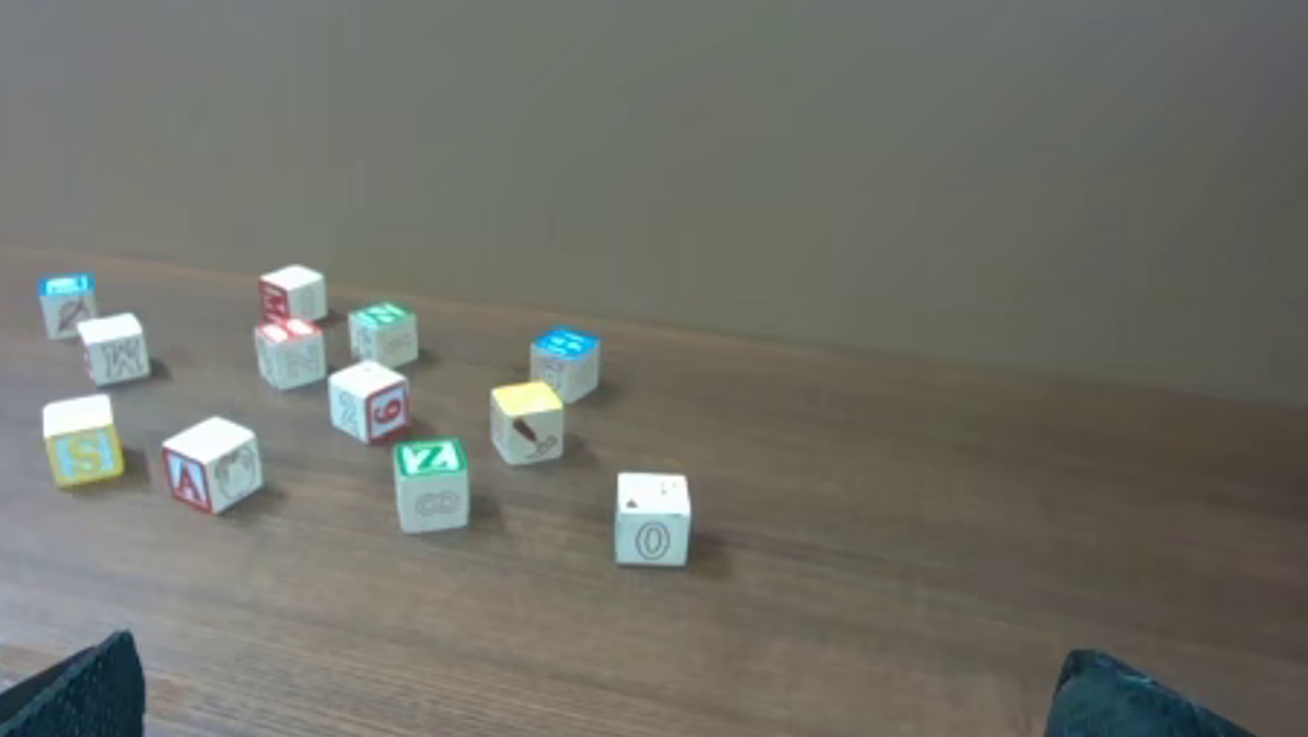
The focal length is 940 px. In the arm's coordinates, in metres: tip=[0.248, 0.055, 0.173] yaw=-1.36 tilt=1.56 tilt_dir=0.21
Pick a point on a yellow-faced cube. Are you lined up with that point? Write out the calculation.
Yellow-faced cube: at (79, 422)
Spot straight below the gripper: below the image
Offset right in the image ≈ -0.238 m
Offset up in the image ≈ 0.312 m
Image right, in the arm's axes = (cos(yaw), sin(yaw)) = (cos(-1.36), sin(-1.36)) = (0.209, -0.978)
Image up, in the arm's axes = (-sin(yaw), cos(yaw)) = (0.978, 0.209)
Move = offset right × image right + offset up × image up = -0.238 × (0.209, -0.978) + 0.312 × (0.978, 0.209) = (0.255, 0.298) m
New position = tip + move = (0.248, 0.055) + (0.255, 0.298) = (0.503, 0.353) m
Length of the move = √(0.255² + 0.298²) = 0.392 m
Lined up (within 0.02 m)? 0.392 ≥ 0.02, so no
